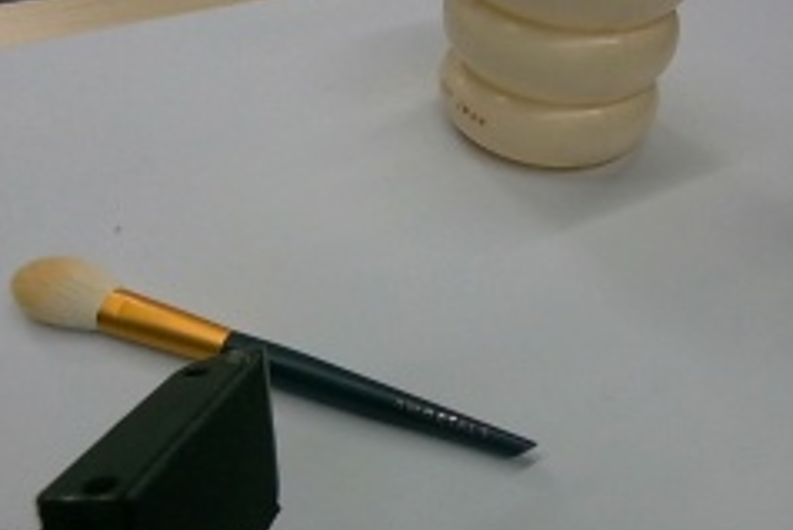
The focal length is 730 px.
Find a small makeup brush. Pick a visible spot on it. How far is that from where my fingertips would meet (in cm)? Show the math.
Where the fingertips would meet: at (548, 384), depth ≈ 11.4 cm
Small makeup brush: at (71, 295), depth ≈ 23.8 cm
Forward = object depth - fingertip depth = 23.8 - 11.4 = 12.4 cm
Right of the fingertips ≈ -14.7 cm
Down from the fingertips ≈ -2.1 cm
Straight-line distance = sqrt(forward^2 + right^2 + down^2) = sqrt(12.4^2 + (-14.7)^2 + (-2.1)^2) = 19.3 cm
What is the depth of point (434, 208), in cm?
30.4
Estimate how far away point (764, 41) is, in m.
0.447
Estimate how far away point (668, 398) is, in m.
0.249
